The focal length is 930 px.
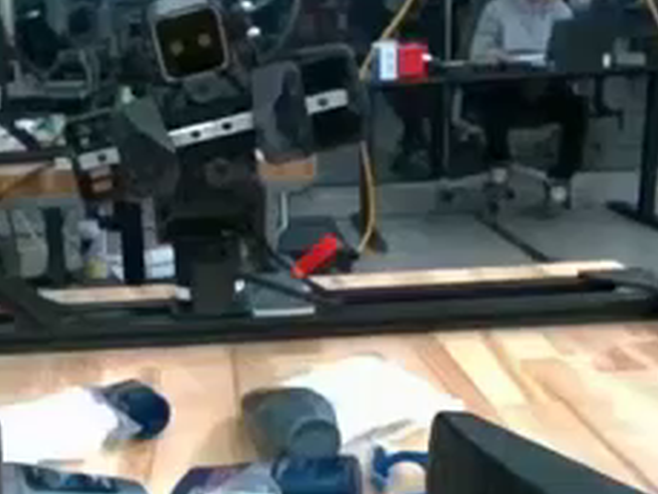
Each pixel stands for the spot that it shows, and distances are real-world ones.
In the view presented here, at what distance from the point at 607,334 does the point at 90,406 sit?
0.415 meters

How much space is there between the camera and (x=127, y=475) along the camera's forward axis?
533 mm

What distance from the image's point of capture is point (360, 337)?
30.42 inches

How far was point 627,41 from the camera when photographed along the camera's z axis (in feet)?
15.393

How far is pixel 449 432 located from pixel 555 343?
0.667m

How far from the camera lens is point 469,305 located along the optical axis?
2.664 feet

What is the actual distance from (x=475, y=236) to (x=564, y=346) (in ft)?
12.366

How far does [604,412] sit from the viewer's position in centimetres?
63.2

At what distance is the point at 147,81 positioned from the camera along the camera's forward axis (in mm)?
605

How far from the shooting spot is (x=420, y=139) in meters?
4.881

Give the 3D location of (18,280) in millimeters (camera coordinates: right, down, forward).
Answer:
(-255, 26, 740)

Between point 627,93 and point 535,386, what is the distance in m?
4.586

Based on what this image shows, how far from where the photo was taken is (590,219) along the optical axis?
482.6 centimetres

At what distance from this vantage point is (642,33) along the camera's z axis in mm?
4692

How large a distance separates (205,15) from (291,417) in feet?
0.823

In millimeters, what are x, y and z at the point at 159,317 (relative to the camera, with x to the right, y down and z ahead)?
(-141, 58, 765)

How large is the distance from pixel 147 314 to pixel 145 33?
0.872 feet

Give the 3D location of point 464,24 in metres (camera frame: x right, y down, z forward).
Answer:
(0.600, -1.035, 4.658)
